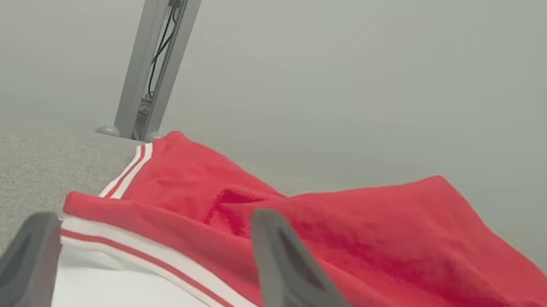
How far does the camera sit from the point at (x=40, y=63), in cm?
63.5
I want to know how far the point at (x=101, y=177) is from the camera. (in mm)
351
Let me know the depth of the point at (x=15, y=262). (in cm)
8.1
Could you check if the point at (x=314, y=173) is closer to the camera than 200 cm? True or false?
true
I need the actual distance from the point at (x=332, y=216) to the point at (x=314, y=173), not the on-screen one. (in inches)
20.7
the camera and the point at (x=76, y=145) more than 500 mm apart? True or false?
false
